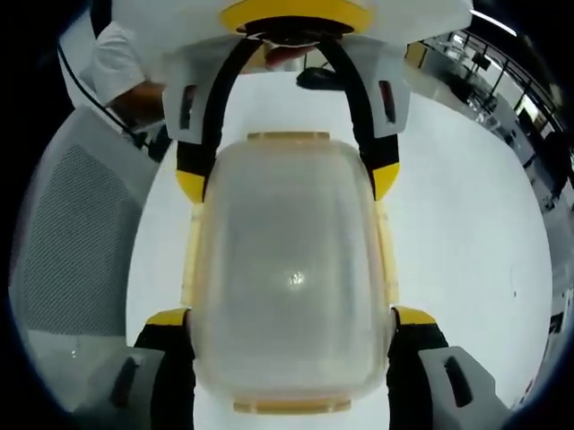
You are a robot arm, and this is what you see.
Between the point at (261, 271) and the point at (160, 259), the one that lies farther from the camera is the point at (160, 259).
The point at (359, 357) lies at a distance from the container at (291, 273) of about 0.064 m.
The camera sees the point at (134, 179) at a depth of 0.195 m.
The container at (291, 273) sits 0.103 m from the camera.
